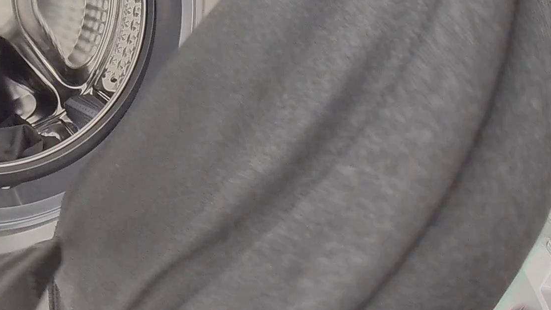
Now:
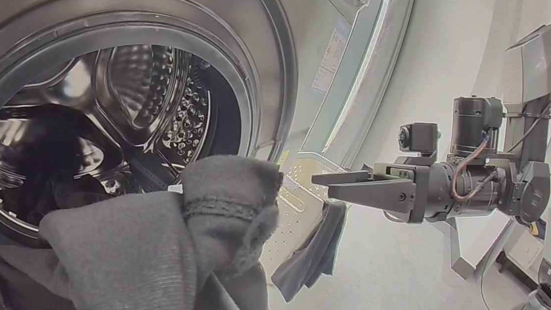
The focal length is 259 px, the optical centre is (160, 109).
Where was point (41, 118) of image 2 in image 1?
out of view
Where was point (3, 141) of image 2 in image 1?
out of view
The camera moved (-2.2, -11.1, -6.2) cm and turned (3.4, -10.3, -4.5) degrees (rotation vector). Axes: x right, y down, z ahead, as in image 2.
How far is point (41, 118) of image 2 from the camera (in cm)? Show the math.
In image 1: out of view, so can't triangulate
Depth: about 47.1 cm
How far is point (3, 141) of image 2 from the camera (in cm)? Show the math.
In image 1: out of view, so can't triangulate
Depth: about 46.0 cm
